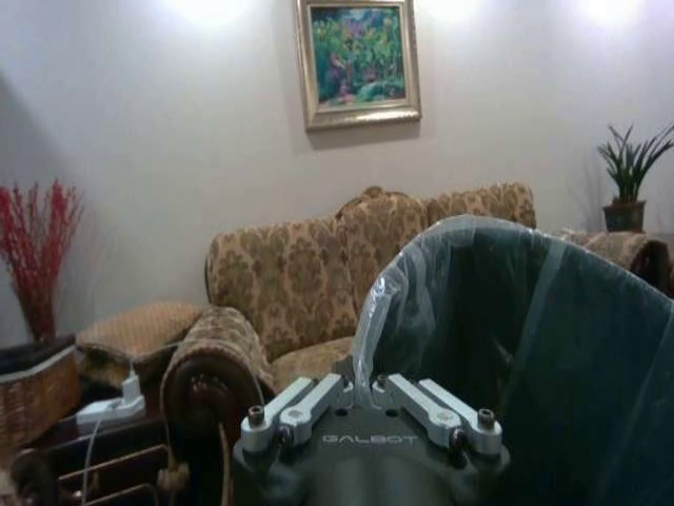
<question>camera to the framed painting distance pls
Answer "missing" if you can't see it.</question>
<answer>2.21m</answer>
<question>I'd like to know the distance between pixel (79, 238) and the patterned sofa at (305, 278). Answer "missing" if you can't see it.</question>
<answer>1.23m</answer>
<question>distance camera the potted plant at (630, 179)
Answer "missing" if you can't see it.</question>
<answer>2.50m</answer>
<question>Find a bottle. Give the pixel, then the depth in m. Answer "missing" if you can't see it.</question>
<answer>missing</answer>
